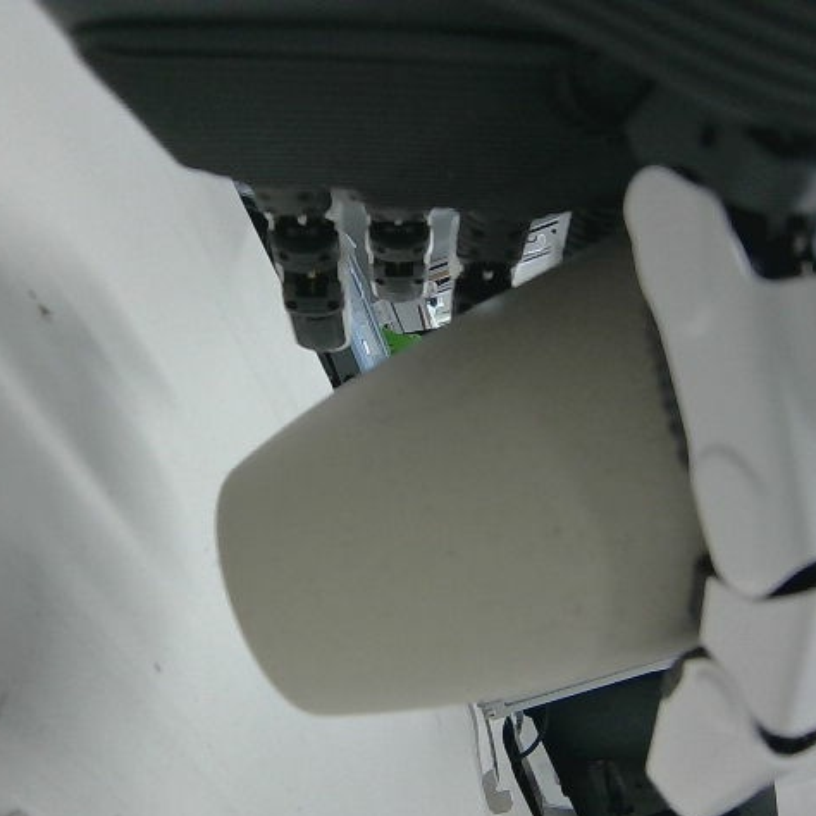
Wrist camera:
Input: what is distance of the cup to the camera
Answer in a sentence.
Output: The cup has a depth from the camera of 11.0 cm.
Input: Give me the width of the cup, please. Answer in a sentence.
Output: From the image, the width of the cup is estimated at 7.1 cm.
